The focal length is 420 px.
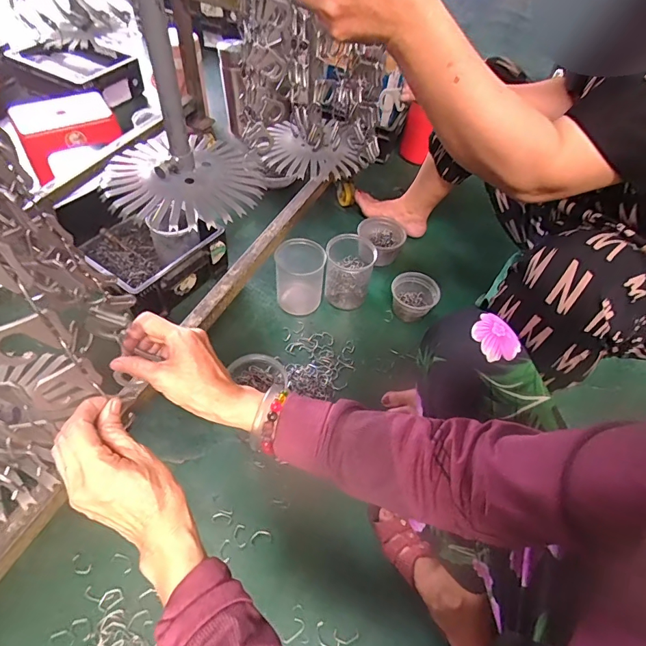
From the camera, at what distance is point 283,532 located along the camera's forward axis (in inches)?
25.88

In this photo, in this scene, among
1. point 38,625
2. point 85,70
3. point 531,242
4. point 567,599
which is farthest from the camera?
point 85,70

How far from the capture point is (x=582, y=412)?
838 millimetres

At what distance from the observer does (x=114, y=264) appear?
93.6cm

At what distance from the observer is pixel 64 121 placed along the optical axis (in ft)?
3.56

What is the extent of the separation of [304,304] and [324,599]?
0.55 meters

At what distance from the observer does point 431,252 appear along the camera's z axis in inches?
43.19

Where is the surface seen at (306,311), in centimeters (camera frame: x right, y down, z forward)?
(-3.7, -2.7, 93.2)

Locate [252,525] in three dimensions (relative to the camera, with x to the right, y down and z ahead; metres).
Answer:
(-0.112, 0.320, 0.662)

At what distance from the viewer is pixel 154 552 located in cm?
31.6

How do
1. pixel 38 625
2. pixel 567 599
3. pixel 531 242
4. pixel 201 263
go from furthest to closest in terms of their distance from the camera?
1. pixel 201 263
2. pixel 531 242
3. pixel 38 625
4. pixel 567 599

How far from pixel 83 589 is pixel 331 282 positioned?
2.226 ft

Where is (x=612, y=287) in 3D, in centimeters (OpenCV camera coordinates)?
(27.9, -3.4, 40.4)

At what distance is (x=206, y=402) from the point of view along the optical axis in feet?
1.24

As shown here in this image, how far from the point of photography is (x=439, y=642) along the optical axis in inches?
22.47

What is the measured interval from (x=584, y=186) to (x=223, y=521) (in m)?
0.67

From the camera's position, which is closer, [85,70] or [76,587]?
[76,587]

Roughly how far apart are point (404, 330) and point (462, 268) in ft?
0.82

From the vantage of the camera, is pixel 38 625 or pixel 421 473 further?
pixel 38 625

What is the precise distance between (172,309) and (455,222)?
700mm

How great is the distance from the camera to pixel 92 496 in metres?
0.30

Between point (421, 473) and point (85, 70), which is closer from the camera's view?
point (421, 473)

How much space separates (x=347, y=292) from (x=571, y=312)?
56.3 cm
